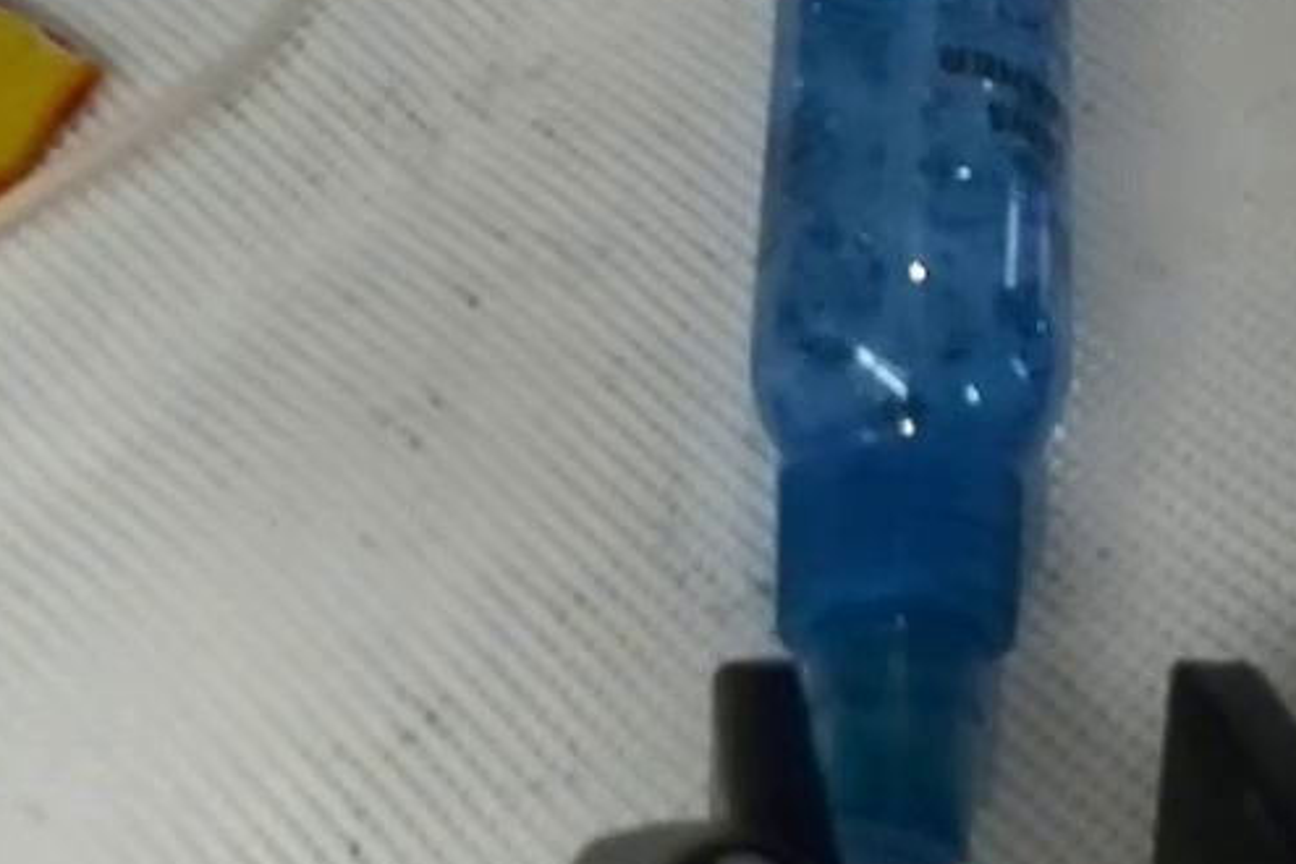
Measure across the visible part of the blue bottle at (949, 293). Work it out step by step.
Real span ≈ 3.0 cm
Edge pixels: (759, 280), (1069, 302)
Apparent span = √((1069 - 759)² + (302 - 280)²) = 311 px
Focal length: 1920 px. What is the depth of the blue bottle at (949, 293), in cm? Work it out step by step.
Distance = focal length × real span / apparent span = 1920 × 3.0 / 311 = 18.5 cm
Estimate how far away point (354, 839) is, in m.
0.186
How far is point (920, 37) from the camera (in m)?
0.195
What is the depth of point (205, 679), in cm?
19.5
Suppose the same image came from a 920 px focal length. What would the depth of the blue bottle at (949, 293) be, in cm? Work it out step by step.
Distance = focal length × real span / apparent span = 920 × 3.0 / 311 = 8.9 cm
